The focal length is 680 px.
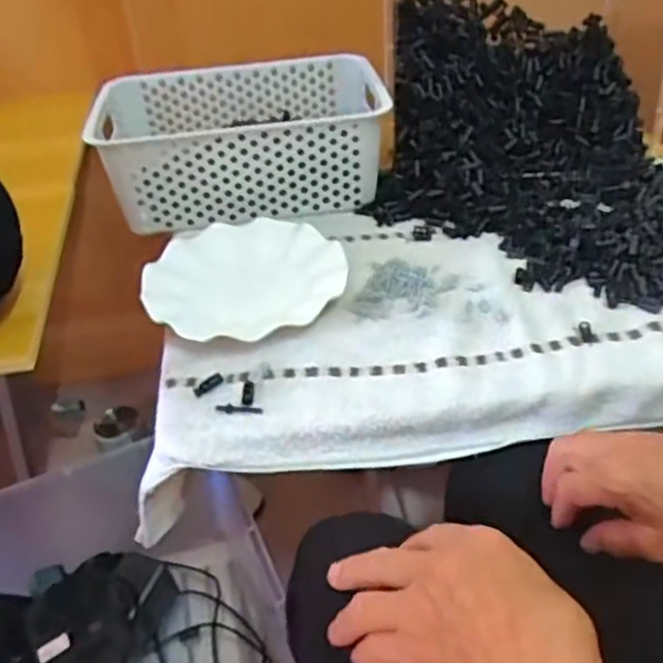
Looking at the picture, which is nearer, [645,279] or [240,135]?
[645,279]

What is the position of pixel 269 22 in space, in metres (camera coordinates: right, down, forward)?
(-0.087, -0.438, 0.959)

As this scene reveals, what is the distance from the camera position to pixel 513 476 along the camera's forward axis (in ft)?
1.69

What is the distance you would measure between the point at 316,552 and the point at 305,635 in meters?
0.06

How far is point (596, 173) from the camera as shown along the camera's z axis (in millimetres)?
741

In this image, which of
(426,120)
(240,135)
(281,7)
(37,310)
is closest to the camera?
(37,310)

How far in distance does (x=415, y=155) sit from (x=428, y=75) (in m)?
0.10

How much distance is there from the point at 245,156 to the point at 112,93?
0.23 meters

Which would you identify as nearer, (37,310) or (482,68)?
(37,310)

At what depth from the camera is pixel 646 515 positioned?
408mm

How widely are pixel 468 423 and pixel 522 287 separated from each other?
16.4 centimetres

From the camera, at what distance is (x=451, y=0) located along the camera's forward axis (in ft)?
2.58

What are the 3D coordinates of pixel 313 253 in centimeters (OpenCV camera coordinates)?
(-1.7, -7.4, 64.4)

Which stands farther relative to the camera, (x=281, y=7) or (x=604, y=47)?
(x=281, y=7)

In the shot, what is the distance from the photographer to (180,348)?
1.824 feet

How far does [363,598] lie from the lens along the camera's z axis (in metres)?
0.38

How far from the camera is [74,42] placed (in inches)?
37.73

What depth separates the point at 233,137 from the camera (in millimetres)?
659

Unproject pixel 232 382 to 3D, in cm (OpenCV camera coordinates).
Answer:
(-7.9, 4.0, 53.4)

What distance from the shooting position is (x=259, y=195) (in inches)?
27.84

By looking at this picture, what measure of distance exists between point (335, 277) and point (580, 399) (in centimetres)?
22.7

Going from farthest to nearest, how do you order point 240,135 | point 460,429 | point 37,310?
1. point 240,135
2. point 37,310
3. point 460,429

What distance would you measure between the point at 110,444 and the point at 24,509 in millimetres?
188
